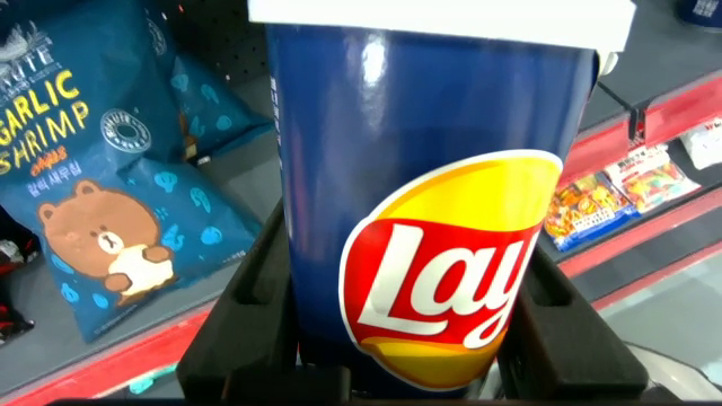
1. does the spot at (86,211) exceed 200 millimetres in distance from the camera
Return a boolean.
true
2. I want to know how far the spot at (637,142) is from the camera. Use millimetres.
333 millimetres
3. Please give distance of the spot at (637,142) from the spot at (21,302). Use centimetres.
64.0 centimetres
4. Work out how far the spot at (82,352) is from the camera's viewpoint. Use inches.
13.2 inches
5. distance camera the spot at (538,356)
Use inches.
2.6 inches
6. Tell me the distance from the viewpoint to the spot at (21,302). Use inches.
15.1 inches
